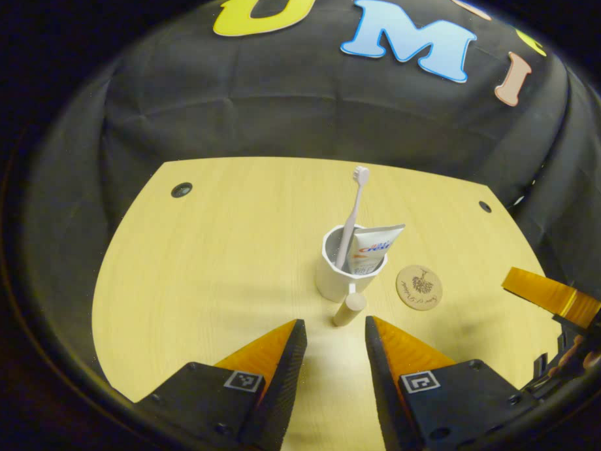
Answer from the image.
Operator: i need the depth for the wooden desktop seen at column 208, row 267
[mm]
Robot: 295 mm
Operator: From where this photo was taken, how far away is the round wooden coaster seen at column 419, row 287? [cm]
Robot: 27.8 cm
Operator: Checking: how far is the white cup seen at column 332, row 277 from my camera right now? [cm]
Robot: 22.3 cm
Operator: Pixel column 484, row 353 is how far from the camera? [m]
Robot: 0.177 m
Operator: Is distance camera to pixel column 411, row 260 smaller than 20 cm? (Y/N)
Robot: N
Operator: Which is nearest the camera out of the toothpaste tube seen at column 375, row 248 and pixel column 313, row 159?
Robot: the toothpaste tube seen at column 375, row 248
